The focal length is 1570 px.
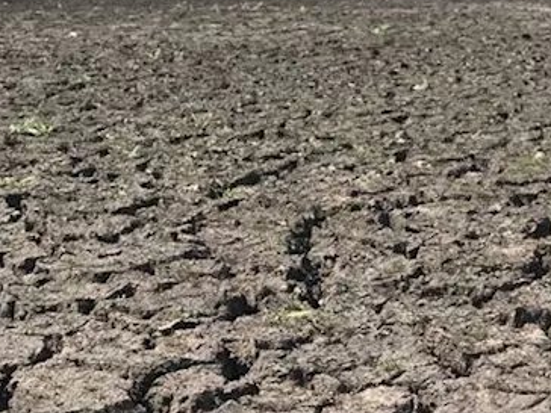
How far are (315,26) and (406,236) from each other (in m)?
12.3

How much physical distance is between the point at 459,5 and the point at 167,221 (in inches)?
645

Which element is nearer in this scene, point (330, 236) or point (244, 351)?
point (244, 351)

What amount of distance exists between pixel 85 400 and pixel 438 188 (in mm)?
3440

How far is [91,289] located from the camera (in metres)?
5.66

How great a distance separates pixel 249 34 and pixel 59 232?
11.1 m

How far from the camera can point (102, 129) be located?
9.83 m

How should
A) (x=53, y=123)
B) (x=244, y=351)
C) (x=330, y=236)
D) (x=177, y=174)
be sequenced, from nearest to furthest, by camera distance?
1. (x=244, y=351)
2. (x=330, y=236)
3. (x=177, y=174)
4. (x=53, y=123)

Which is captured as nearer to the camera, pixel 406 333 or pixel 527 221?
pixel 406 333

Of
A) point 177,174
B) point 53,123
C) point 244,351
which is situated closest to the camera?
point 244,351

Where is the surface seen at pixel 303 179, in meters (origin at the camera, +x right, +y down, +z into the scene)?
(0.14, -0.13, 7.86)

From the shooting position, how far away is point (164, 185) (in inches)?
306

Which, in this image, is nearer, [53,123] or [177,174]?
[177,174]

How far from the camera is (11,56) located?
15.0 m

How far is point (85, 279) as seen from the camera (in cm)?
582

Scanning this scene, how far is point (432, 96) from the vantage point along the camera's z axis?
11.2 m

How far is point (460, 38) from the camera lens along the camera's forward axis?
16423 mm

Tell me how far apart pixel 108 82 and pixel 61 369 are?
8.05 meters

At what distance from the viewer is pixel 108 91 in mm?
11918

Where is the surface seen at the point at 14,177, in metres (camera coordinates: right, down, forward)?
(-1.31, -0.14, 8.06)

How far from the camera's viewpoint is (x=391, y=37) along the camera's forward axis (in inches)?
660

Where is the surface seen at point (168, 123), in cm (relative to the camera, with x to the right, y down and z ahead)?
(-67, -52, 1004)

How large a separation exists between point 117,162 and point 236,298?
3134 mm
